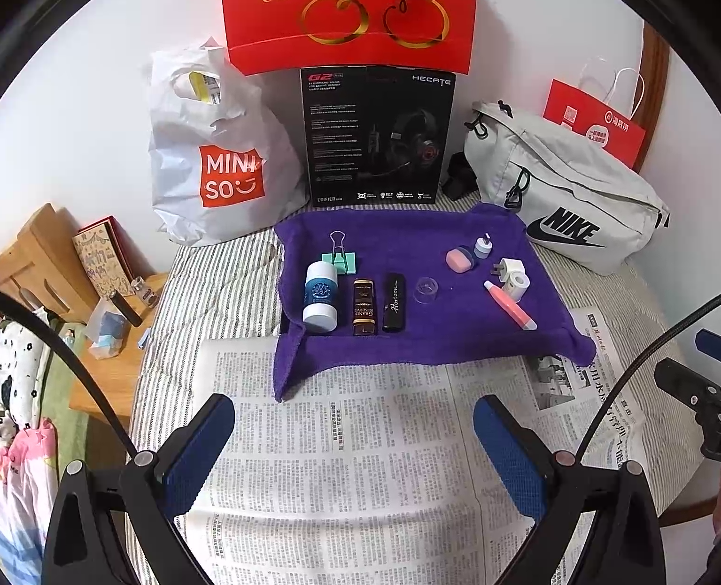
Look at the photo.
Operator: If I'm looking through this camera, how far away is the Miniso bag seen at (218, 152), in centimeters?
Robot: It's roughly 29.7 cm from the lens.
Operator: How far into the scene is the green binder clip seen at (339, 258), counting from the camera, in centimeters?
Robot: About 35.5 cm from the camera.
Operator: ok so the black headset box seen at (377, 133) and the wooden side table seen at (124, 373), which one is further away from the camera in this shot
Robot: I'd go with the wooden side table.
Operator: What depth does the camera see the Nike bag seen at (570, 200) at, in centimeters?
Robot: 33.7 cm or so.
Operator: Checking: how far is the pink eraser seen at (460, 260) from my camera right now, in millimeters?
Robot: Close to 357 mm.
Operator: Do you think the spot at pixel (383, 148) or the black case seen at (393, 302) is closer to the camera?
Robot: The nearer one is the black case seen at (393, 302).
